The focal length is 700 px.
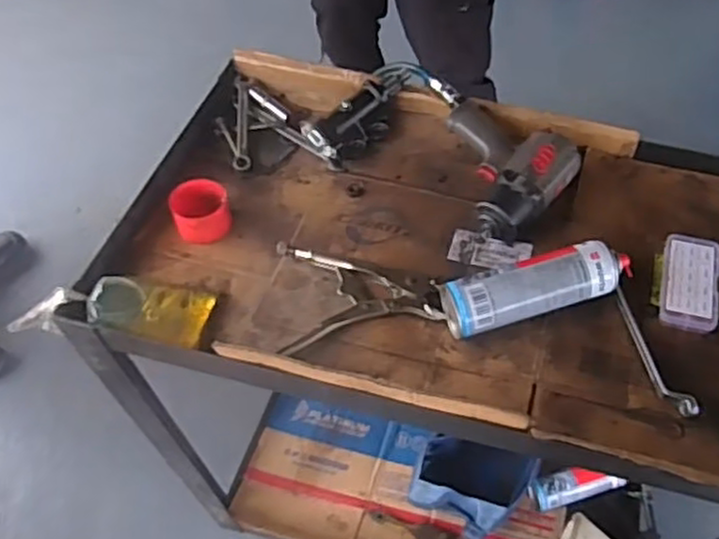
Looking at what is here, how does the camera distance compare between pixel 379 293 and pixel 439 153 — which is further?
pixel 439 153

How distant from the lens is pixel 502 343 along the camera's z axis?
786 millimetres

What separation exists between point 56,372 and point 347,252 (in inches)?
43.87

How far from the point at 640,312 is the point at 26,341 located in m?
1.474

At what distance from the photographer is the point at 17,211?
212.0 cm

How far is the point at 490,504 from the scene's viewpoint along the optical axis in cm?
135.5

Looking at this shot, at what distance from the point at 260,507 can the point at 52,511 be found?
46.1 cm

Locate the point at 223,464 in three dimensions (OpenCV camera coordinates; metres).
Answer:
(-0.273, 0.403, 1.518)

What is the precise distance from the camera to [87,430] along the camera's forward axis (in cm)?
164.2

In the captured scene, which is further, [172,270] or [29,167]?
[29,167]

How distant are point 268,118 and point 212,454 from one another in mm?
806

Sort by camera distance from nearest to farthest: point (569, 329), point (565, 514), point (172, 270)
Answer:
point (569, 329), point (172, 270), point (565, 514)

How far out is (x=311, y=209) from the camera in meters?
0.932

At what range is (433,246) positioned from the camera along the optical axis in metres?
0.880

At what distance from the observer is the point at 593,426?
0.729m

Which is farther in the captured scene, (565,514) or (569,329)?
(565,514)

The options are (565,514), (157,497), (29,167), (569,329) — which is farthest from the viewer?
(29,167)

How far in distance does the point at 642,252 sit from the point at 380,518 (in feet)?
2.797

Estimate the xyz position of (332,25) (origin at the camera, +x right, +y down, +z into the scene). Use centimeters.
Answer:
(-5.7, -57.9, 168.7)

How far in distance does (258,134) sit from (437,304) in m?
0.383

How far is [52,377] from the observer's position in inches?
67.85

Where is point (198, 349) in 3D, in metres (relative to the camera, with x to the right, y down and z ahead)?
(-0.176, 0.089, 0.824)

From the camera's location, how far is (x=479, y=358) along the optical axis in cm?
77.7
